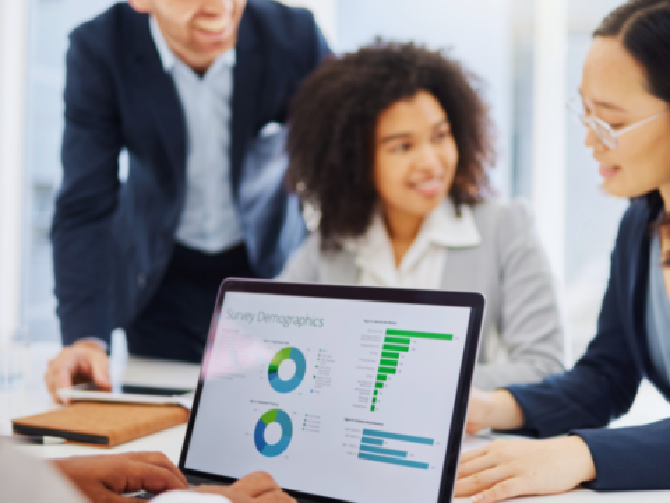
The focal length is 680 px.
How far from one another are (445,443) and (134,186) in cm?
154

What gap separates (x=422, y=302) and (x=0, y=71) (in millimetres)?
3780

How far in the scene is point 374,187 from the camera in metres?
1.88

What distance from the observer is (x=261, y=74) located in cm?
197

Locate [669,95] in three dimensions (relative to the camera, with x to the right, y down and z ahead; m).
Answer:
(0.56, -0.26, 1.12)

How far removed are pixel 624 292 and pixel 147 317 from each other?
1346 mm

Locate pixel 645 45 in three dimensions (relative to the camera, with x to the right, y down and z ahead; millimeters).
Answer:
(521, -345, 1127)

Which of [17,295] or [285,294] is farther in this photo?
[17,295]

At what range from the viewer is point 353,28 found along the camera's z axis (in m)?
3.64

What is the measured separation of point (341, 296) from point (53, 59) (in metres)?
3.69

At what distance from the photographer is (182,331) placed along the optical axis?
201 cm

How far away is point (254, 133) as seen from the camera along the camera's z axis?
79.4 inches

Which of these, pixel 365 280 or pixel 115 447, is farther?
pixel 365 280

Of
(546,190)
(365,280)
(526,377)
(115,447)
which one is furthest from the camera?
(546,190)

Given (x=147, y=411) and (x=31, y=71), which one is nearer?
(x=147, y=411)

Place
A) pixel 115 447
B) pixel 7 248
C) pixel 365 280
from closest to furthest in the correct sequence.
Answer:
pixel 115 447 < pixel 365 280 < pixel 7 248

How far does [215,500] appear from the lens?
2.00 feet

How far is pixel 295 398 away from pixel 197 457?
6.4 inches

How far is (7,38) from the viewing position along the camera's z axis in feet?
12.7

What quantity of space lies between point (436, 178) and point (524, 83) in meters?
1.92

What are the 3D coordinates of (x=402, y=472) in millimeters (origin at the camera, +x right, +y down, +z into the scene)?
(73, 238, 734)

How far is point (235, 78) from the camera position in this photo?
192 cm

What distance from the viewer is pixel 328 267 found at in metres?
1.80
